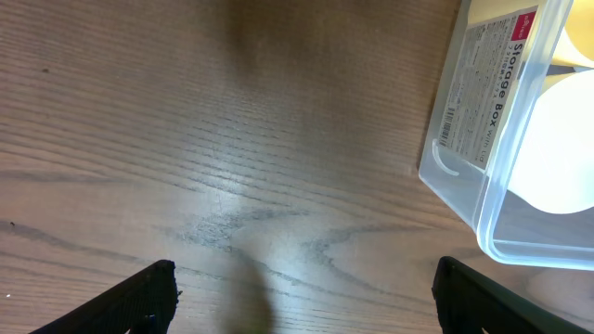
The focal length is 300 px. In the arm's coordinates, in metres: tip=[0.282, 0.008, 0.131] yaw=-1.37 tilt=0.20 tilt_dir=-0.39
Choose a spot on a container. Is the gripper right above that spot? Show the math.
Container: pixel (477, 168)
Spot straight below the gripper: (277, 159)
Offset right in the image ≈ 0.105 m
Offset up in the image ≈ 0.014 m, ignoring height (the point only appears below the landing spot because of the viewpoint)
Image right, in the arm's axes = (cos(yaw), sin(yaw)) = (cos(-1.37), sin(-1.37)) = (0.199, -0.980)
Image up, in the arm's axes = (-sin(yaw), cos(yaw)) = (0.980, 0.199)
Move = offset right · image right + offset up · image up = 0.105 · (0.199, -0.980) + 0.014 · (0.980, 0.199) = (0.035, -0.100) m
Target = tip + move = (0.282, 0.008) + (0.035, -0.100) = (0.317, -0.092) m
Distance to move = √(0.035² + (-0.100)²) = 0.106 m
Lined up (within 0.02 m)? 0.106 ≥ 0.02, so no
